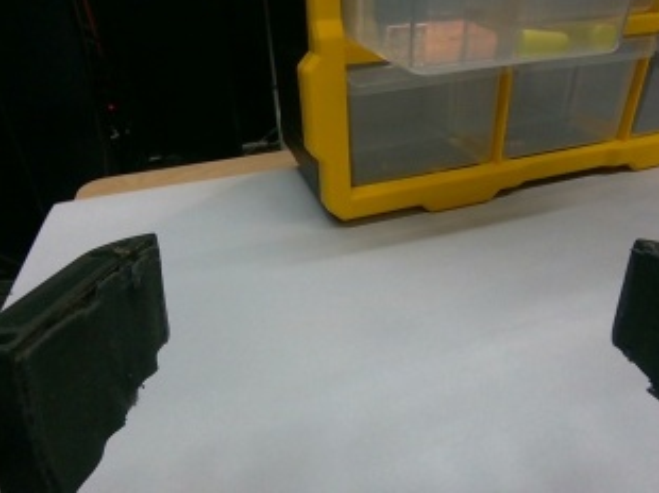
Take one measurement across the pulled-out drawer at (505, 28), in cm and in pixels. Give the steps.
Physical size ≈ 13.9 cm
Endpoints: (347, 28), (621, 28)
Size in the image = 621 - 347 = 274 px
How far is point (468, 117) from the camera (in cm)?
32.3
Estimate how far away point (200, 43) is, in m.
1.56
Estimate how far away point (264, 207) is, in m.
0.36
